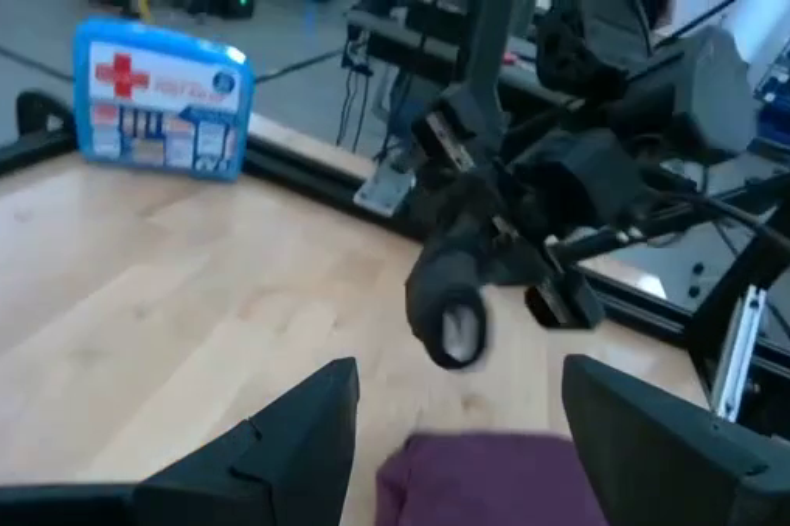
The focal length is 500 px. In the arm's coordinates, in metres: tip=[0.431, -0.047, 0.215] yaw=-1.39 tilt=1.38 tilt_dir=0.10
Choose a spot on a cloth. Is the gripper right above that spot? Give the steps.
Cloth: pixel (485, 495)
Where the gripper would land: below the image
Gap right in the image ≈ 0.082 m
Gap up in the image ≈ 0.086 m
Image right, in the arm's axes = (cos(yaw), sin(yaw)) = (cos(-1.39), sin(-1.39)) = (0.180, -0.984)
Image up, in the arm's axes = (-sin(yaw), cos(yaw)) = (0.984, 0.180)
Move = gap right * image right + gap up * image up = 0.082 * (0.180, -0.984) + 0.086 * (0.984, 0.180) = (0.099, -0.065) m
Goal = tip + move = (0.431, -0.047) + (0.099, -0.065) = (0.530, -0.112) m
Length of the move = sqrt(0.099^2 + (-0.065)^2) = 0.118 m
Lined up (within 0.02 m)? 0.118 >= 0.02, so no
